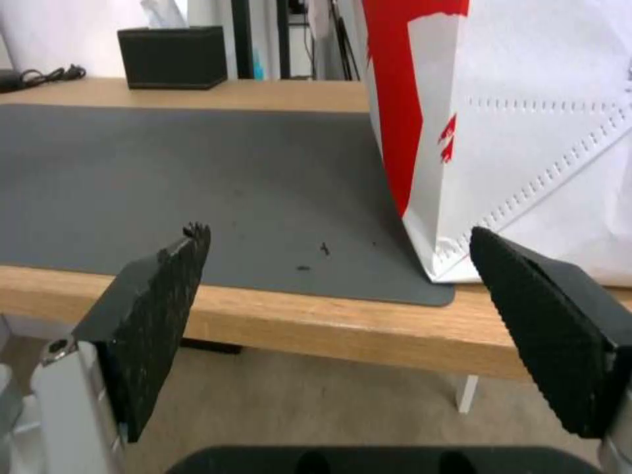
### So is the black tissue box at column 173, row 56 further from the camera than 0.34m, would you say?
Yep.

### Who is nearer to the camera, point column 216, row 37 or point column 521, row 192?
Point column 521, row 192.

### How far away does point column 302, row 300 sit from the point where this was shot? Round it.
0.23m.

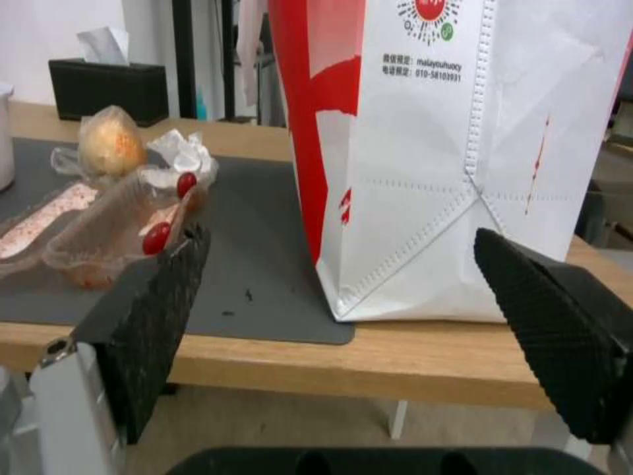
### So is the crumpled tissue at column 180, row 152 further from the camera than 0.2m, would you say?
Yep.

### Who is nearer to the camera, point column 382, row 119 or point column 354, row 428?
Point column 382, row 119.

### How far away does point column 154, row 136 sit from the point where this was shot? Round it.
0.70m.

